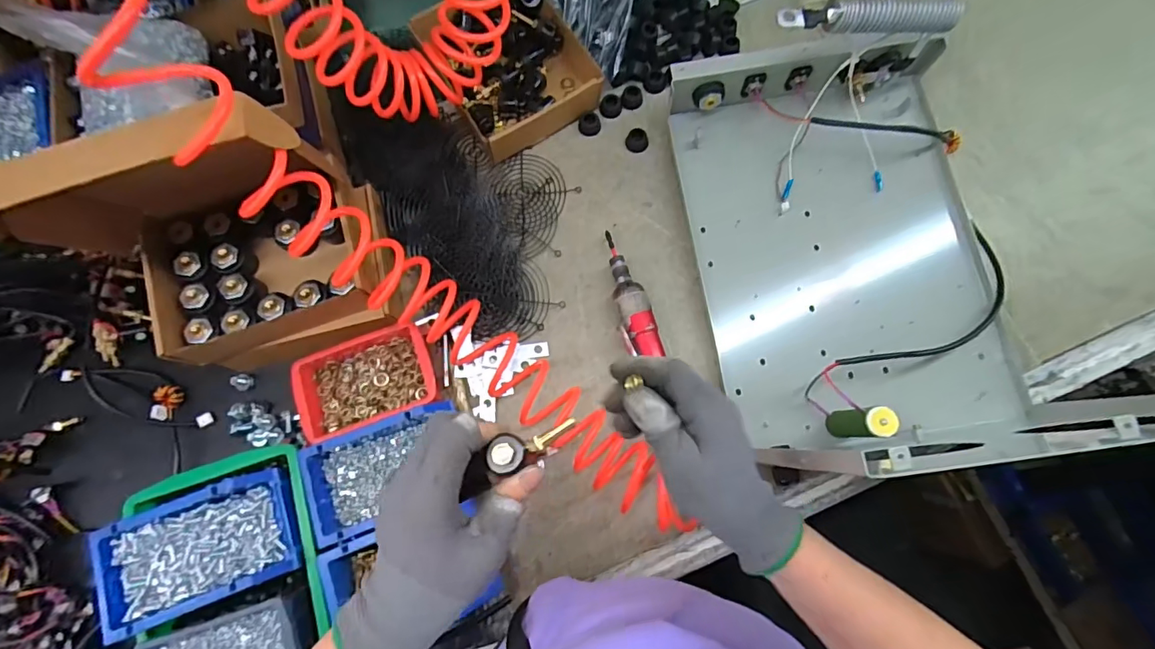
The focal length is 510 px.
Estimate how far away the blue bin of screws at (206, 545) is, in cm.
48.5
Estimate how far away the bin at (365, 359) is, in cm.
58.2
